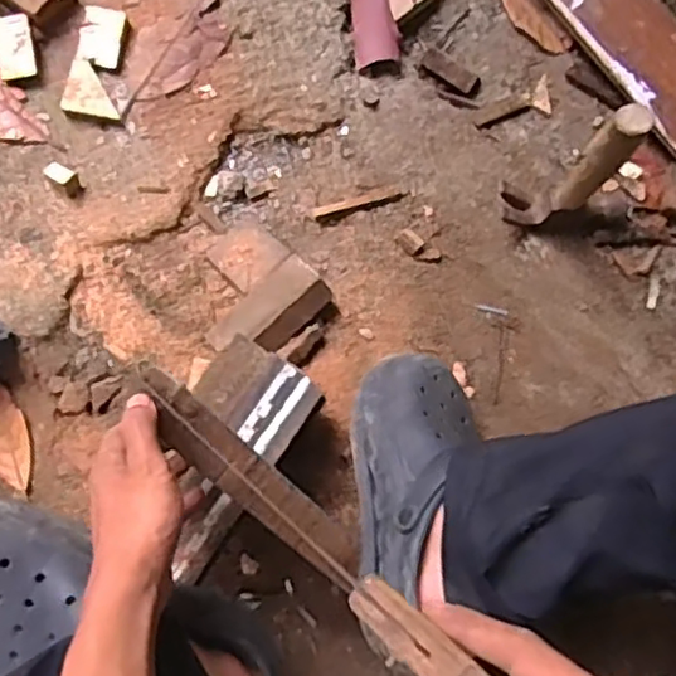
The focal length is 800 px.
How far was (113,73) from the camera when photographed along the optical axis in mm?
802

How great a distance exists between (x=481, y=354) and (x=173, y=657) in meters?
0.412

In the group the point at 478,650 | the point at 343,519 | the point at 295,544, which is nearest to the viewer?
the point at 478,650

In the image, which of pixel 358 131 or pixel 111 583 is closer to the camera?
pixel 111 583

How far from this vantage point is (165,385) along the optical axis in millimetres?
535

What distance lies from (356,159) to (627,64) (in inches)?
10.97

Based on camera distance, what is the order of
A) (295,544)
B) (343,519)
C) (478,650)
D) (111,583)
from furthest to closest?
(343,519), (295,544), (111,583), (478,650)

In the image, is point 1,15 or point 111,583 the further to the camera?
point 1,15

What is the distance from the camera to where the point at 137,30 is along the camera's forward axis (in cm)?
81.1

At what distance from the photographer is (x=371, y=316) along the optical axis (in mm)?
785

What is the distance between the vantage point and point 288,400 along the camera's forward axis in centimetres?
66.1

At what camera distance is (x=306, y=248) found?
0.804 m

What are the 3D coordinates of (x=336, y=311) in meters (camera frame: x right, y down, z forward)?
(-0.002, -0.026, 0.786)

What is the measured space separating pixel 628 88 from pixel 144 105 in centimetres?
48.1

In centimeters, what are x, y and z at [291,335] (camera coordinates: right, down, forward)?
(-4.5, -0.3, 75.9)

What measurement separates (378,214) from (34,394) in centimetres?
38.1

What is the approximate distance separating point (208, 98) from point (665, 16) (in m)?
0.461

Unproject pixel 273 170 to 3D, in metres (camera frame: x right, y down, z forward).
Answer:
(-0.066, -0.172, 0.813)

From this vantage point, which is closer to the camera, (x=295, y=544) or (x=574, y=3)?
(x=295, y=544)

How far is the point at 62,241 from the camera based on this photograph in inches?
30.73

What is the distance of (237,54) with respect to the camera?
814 millimetres

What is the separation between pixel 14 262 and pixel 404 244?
386 millimetres

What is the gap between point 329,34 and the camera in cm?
82.1
